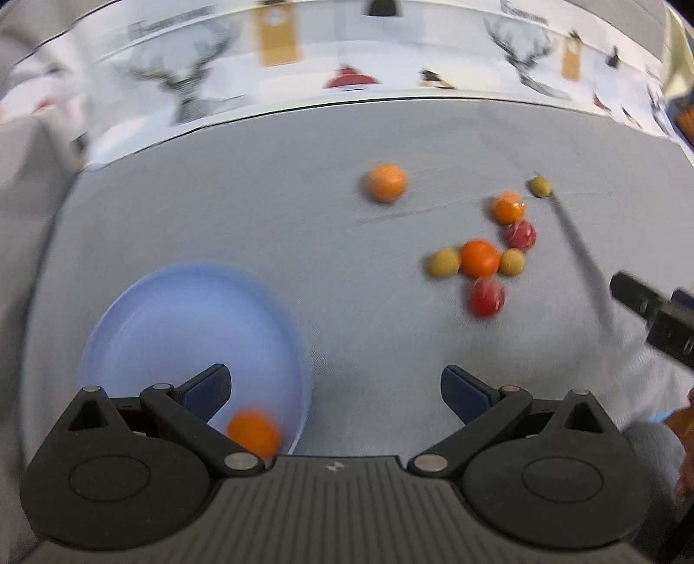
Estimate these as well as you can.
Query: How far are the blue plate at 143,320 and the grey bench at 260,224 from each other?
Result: 143 millimetres
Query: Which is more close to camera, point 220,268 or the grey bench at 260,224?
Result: point 220,268
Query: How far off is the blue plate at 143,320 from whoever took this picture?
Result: 242 millimetres
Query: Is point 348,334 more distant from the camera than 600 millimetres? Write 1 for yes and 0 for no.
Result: 0
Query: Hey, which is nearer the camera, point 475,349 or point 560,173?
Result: point 475,349
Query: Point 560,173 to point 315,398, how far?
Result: 418 millimetres
